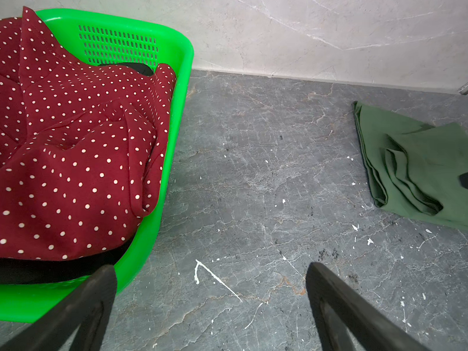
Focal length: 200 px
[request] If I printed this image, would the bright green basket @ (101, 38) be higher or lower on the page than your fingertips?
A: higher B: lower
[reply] A
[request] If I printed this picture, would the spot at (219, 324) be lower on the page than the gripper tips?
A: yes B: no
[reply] A
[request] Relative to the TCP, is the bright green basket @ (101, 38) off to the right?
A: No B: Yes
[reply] A
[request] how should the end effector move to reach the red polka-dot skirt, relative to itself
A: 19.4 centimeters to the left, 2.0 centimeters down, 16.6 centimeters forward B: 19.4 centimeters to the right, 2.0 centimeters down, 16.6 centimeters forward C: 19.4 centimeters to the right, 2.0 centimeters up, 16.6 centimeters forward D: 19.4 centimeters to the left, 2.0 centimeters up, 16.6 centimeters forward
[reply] D
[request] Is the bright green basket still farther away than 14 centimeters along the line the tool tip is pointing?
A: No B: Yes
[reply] B
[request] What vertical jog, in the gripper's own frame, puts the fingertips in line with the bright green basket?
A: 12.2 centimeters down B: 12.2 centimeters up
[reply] B
